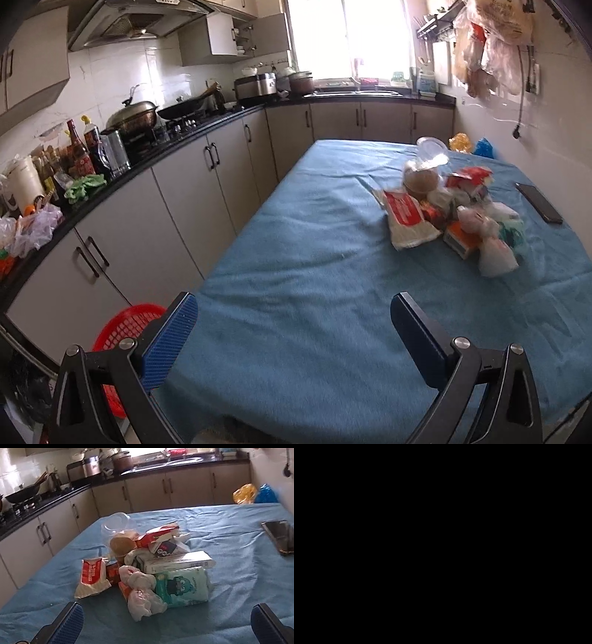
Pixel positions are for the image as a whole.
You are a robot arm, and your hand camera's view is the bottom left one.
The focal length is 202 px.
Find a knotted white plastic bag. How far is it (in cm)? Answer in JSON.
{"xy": [143, 597], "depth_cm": 26.2}
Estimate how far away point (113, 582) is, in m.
0.36
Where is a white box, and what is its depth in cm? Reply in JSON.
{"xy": [181, 561], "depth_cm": 33.3}
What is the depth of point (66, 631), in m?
0.09
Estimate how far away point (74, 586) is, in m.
0.39
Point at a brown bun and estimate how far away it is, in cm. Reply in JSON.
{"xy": [121, 538], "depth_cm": 41.3}
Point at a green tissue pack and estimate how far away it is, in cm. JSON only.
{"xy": [182, 586], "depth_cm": 29.3}
